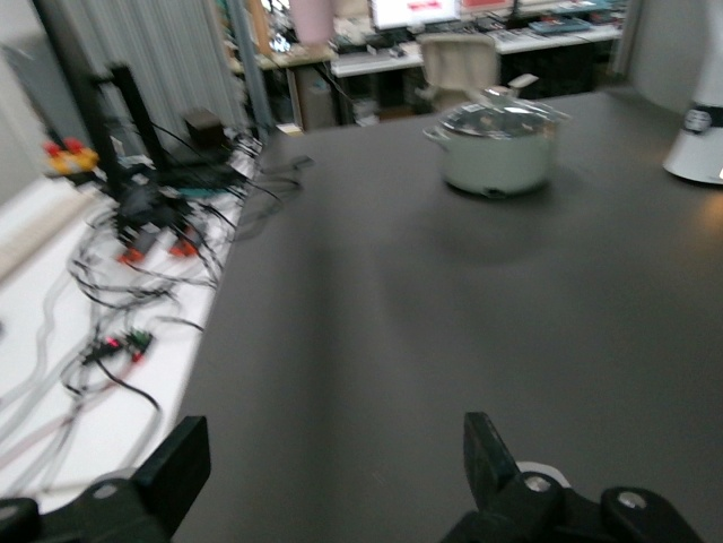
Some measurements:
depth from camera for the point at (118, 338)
69 cm.
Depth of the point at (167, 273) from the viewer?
84 cm.
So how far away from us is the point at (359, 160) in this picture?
119 cm.
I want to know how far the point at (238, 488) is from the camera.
46 cm.
